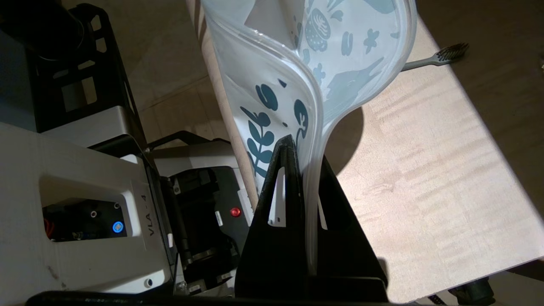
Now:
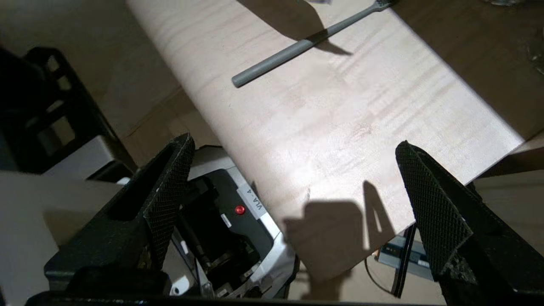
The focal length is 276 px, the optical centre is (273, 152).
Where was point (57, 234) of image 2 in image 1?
[46, 200]
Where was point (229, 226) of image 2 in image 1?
[220, 225]
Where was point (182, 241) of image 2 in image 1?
[169, 233]
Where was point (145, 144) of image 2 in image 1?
[162, 119]
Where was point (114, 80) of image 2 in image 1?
[151, 50]
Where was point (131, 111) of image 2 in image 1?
[159, 84]
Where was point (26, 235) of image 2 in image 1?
[13, 198]
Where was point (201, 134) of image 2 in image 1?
[218, 126]
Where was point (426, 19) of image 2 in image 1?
[485, 87]
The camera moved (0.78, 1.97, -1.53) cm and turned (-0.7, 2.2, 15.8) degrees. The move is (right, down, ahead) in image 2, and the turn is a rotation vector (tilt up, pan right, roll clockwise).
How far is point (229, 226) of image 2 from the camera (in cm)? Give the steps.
Match in image 1: (220, 225)
Lens distortion: small
With the camera's turn undone = (220, 225) rotated by (0.7, -2.2, -15.8) degrees = (231, 235)
Shift in y = 235 − 226 = 9 px, too small to triangulate
Estimated depth ≈ 76.8 cm
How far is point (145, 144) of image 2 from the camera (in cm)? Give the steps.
Match in image 1: (162, 119)
Lens distortion: small
With the camera's turn undone = (162, 119) rotated by (0.7, -2.2, -15.8) degrees = (144, 149)
Shift in y = 149 − 144 = 5 px, too small to triangulate
Estimated depth ≈ 111.9 cm
